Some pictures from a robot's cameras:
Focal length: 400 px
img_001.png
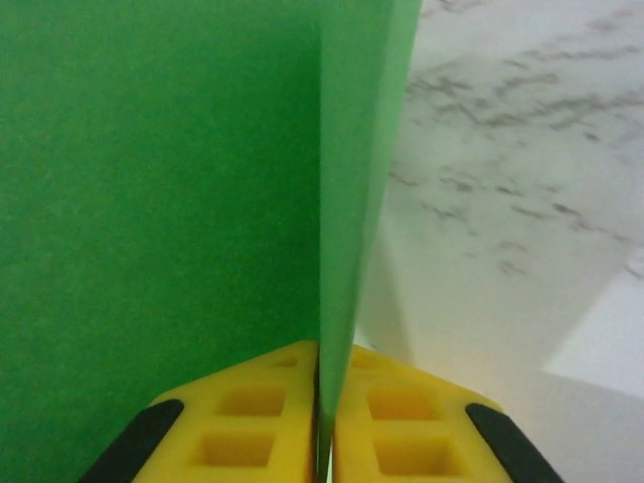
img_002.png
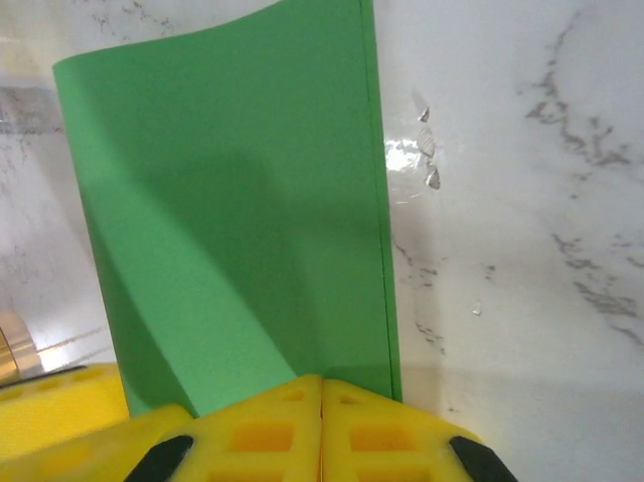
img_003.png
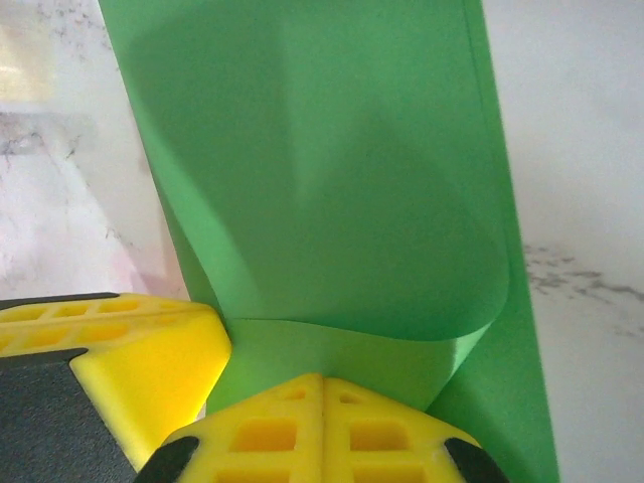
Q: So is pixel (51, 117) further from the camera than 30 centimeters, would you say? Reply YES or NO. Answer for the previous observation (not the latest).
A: NO
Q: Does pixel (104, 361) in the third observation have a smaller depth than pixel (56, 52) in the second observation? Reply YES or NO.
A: YES
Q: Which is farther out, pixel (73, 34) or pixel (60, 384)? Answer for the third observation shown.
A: pixel (73, 34)
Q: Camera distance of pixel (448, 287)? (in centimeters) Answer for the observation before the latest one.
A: 6.6
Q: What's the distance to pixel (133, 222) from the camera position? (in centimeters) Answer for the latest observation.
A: 14.2
